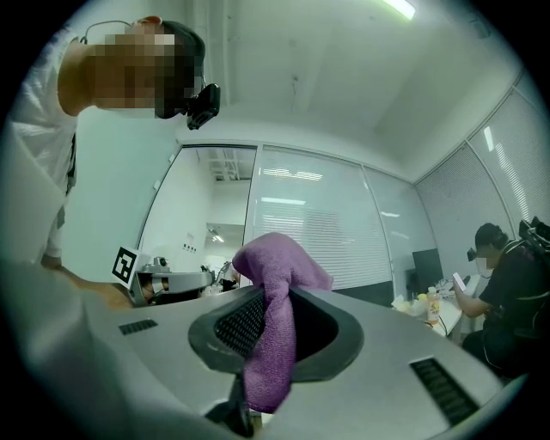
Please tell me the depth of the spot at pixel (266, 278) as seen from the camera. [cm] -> 10.1 cm
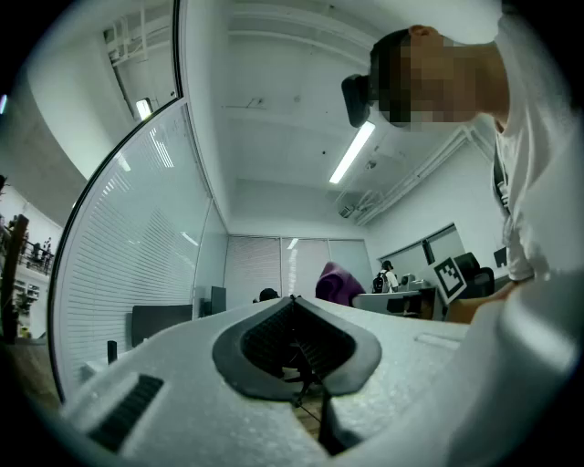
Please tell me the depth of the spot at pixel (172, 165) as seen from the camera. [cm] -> 83.3 cm
